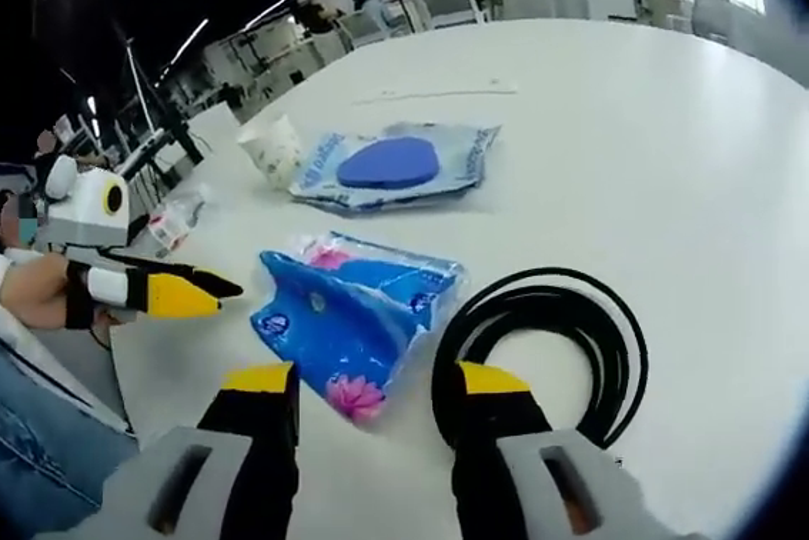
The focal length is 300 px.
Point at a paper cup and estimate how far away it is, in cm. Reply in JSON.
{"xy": [271, 143], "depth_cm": 32.3}
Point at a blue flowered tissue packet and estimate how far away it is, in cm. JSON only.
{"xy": [461, 146], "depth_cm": 26.7}
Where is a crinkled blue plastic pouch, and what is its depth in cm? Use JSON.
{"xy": [354, 305], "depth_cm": 17.1}
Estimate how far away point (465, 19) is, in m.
1.920
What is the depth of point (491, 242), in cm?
19.3
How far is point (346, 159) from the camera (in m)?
0.334
